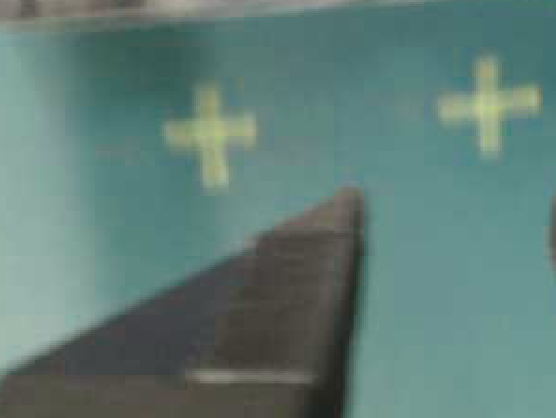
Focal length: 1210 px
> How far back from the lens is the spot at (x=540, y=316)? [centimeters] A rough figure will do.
approximately 33 centimeters
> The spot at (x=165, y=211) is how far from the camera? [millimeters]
approximately 308 millimeters
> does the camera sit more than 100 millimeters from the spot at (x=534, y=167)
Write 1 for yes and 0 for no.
1
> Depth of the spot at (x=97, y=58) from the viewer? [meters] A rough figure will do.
approximately 0.29 meters
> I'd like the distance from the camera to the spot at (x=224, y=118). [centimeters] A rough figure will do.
approximately 30 centimeters
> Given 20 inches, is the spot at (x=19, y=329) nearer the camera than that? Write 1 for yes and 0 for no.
1
